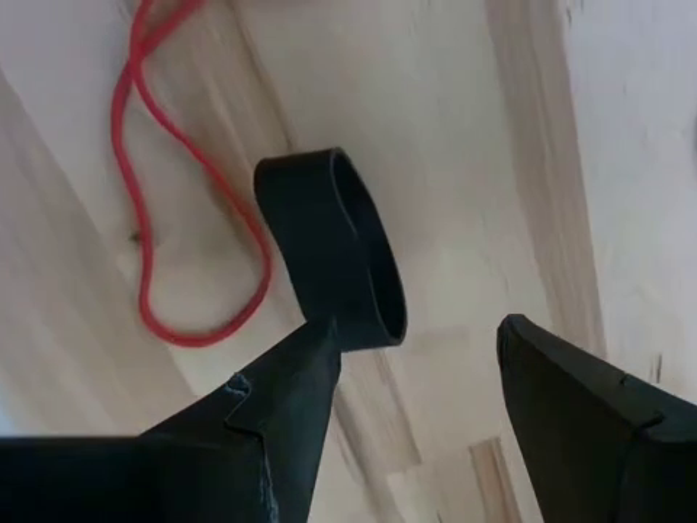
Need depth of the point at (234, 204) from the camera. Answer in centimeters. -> About 13.0 centimeters
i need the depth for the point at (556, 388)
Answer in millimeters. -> About 77 millimeters
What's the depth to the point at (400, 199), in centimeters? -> About 13.3 centimeters
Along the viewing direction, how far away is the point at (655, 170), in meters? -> About 0.135 meters
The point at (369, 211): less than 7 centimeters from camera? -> Nope
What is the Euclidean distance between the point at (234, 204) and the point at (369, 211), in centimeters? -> About 3.6 centimeters
